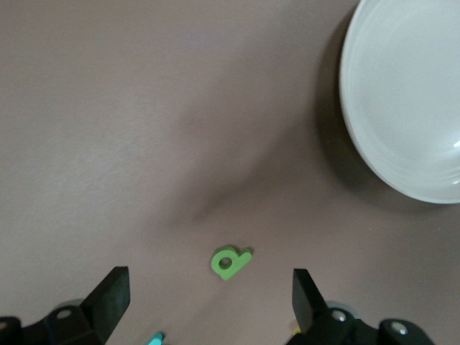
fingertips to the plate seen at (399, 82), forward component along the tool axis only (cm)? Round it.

Roughly 7 centimeters

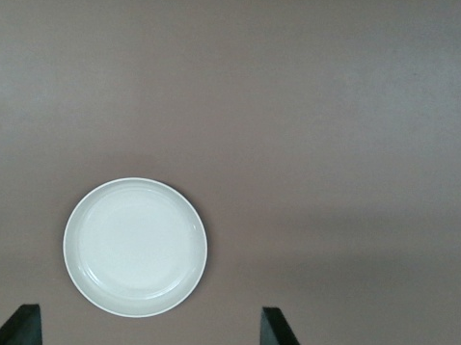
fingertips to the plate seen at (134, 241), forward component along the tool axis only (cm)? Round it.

Roughly 36 centimeters

